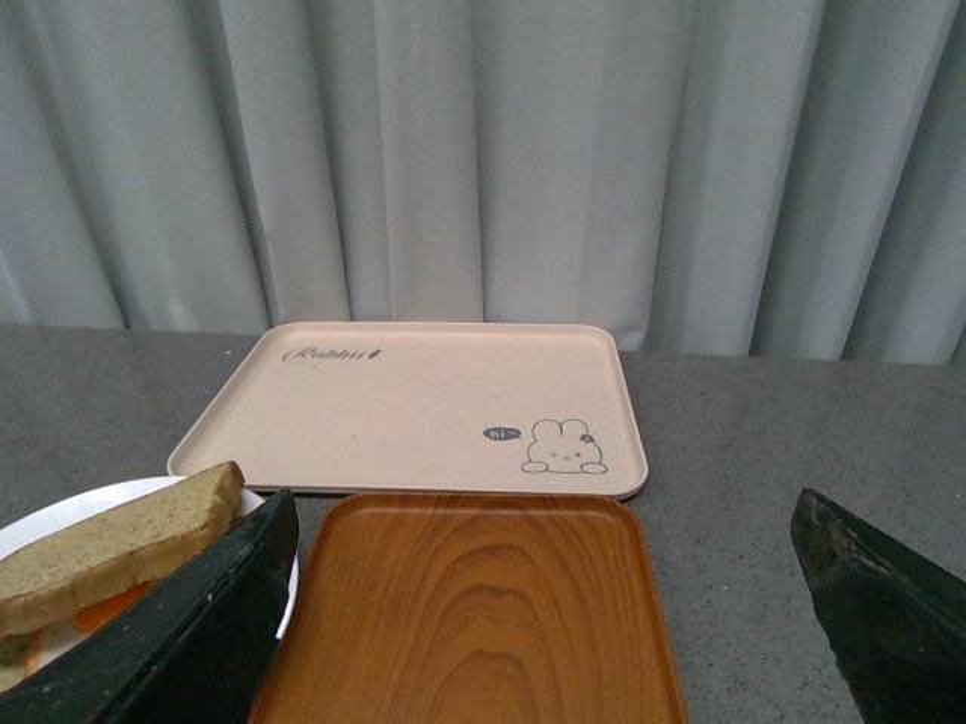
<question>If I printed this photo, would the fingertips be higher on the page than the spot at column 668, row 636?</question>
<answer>yes</answer>
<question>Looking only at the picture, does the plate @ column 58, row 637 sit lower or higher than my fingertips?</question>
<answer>lower</answer>
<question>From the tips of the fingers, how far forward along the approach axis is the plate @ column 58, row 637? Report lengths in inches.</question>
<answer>5.8 inches</answer>
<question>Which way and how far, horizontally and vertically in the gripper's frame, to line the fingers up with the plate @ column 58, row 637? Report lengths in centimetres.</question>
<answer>left: 25.8 centimetres, then down: 24.2 centimetres</answer>
